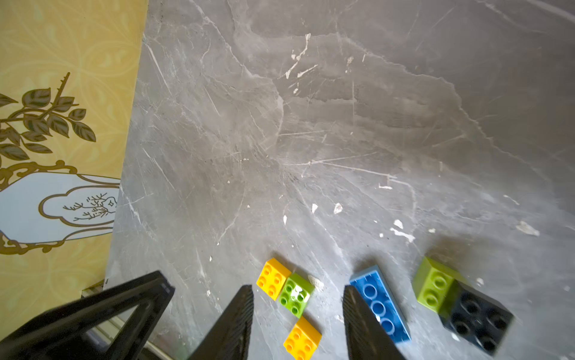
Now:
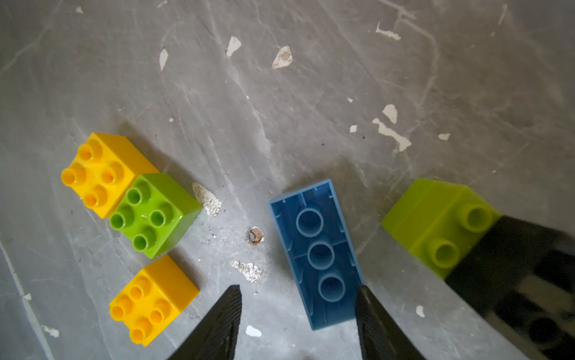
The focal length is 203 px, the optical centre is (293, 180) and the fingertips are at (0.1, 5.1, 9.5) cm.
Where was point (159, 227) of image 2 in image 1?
[301, 302]
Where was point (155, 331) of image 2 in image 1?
[307, 357]
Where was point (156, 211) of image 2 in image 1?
[299, 294]
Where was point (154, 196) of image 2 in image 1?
[296, 287]
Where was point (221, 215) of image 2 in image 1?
[324, 290]
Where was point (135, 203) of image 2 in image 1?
[289, 292]
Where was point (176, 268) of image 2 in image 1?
[307, 322]
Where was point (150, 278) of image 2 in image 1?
[300, 328]
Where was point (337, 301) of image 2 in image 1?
[392, 334]
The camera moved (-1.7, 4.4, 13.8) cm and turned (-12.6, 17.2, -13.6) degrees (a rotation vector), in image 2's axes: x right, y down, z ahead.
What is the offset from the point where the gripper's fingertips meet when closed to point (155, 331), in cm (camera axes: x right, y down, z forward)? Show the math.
Same point in image 1: (307, 357)
Lens distortion: small, but non-square pixels can throw off triangulation
Estimated depth ≈ 11.4 cm
Right of the camera ≈ -7.9 cm
Down from the camera ≈ 7.9 cm
From the fingertips = (right, down, depth) - fingertips = (-7.9, 7.9, 11.4) - (0.1, 5.1, 9.5) = (-8.0, 2.8, 1.9) cm
Is that point where the fingertips would close? no
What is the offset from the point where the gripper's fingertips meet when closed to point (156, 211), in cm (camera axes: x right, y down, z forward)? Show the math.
Same point in image 1: (299, 294)
Lens distortion: small, but non-square pixels can throw off triangulation
Estimated depth ≈ 10.2 cm
Right of the camera ≈ -7.0 cm
Down from the camera ≈ 1.4 cm
From the fingertips = (right, down, depth) - fingertips = (-7.0, 1.4, 10.2) - (0.1, 5.1, 9.5) = (-7.1, -3.7, 0.7) cm
Is that point where the fingertips would close? no
